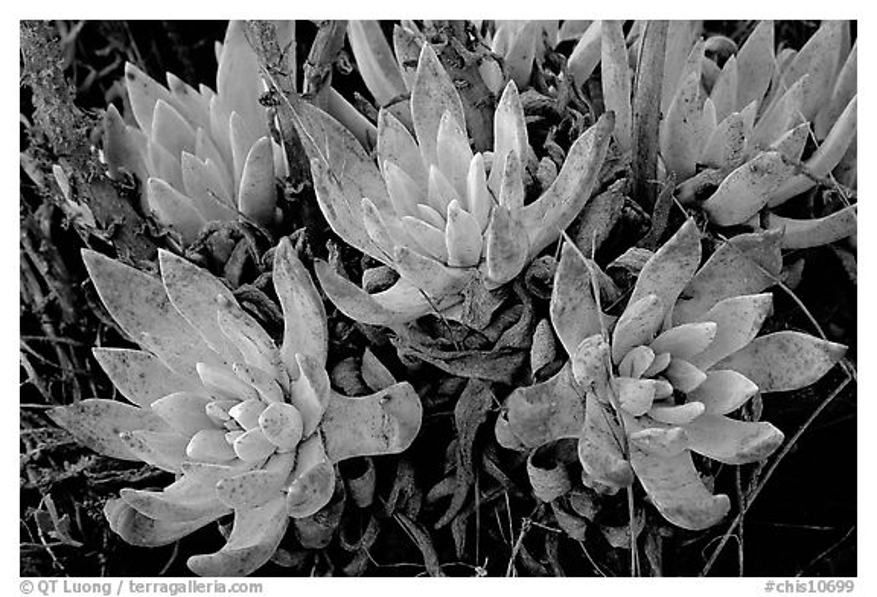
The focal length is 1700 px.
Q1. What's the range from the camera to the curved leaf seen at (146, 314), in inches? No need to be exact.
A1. It's roughly 27 in from the lens.

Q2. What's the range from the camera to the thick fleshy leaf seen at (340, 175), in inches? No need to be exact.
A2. It's roughly 26 in from the lens.

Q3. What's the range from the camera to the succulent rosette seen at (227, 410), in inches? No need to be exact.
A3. It's roughly 26 in from the lens.

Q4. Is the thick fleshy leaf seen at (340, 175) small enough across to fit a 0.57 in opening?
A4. no

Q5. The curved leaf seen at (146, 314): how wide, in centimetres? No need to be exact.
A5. Just about 2 cm.

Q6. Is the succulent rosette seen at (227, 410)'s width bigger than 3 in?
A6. yes

